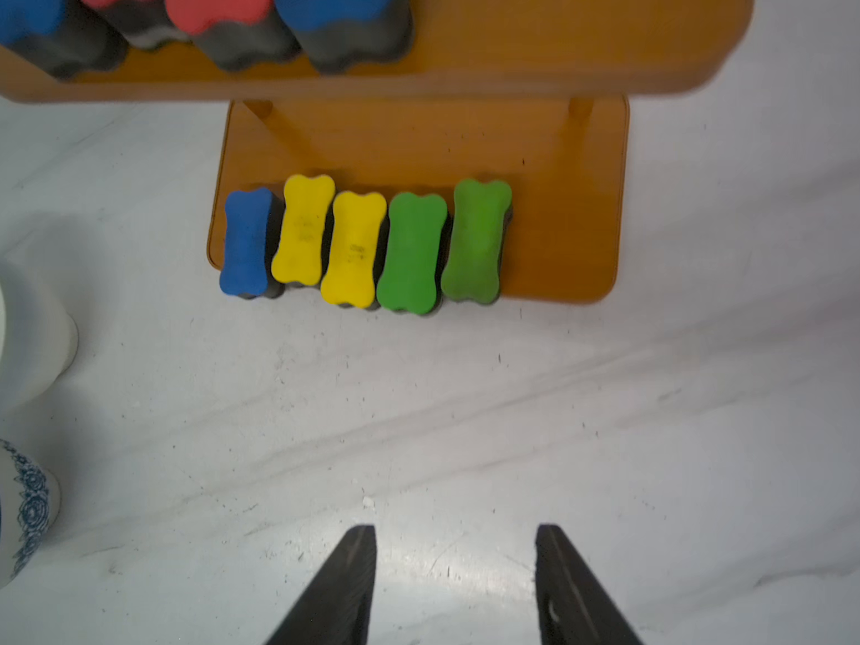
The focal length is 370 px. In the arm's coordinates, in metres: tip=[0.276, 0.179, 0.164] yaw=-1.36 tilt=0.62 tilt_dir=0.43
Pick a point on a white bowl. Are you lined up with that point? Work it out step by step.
White bowl: pixel (19, 509)
Going straight down, the gripper lands at: (492, 450)
Gap right in the picture ≈ -0.318 m
Gap up in the picture ≈ -0.041 m
Picture right, in the arm's axes = (cos(yaw), sin(yaw)) = (cos(-1.36), sin(-1.36)) = (0.209, -0.978)
Picture up, in the arm's axes = (-sin(yaw), cos(yaw)) = (0.978, 0.209)
Move = gap right · picture right + gap up · picture up = -0.318 · (0.209, -0.978) + (-0.041) · (0.978, 0.209) = (-0.107, 0.302) m
New position = tip + move = (0.276, 0.179) + (-0.107, 0.302) = (0.169, 0.481) m
Distance to move = √((-0.107)² + 0.302²) = 0.320 m
Lined up (within 0.02 m)? 0.320 ≥ 0.02, so no
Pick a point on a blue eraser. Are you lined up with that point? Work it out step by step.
Blue eraser: pixel (252, 209)
Going straight down, the gripper lands at: (492, 450)
Gap right in the picture ≈ -0.161 m
Gap up in the picture ≈ 0.149 m
Picture right, in the arm's axes = (cos(yaw), sin(yaw)) = (cos(-1.36), sin(-1.36)) = (0.209, -0.978)
Picture up, in the arm's axes = (-sin(yaw), cos(yaw)) = (0.978, 0.209)
Move = gap right · picture right + gap up · picture up = -0.161 · (0.209, -0.978) + 0.149 · (0.978, 0.209) = (0.112, 0.189) m
New position = tip + move = (0.276, 0.179) + (0.112, 0.189) = (0.388, 0.368) m
Distance to move = √(0.112² + 0.189²) = 0.220 m
Lined up (within 0.02 m)? 0.220 ≥ 0.02, so no
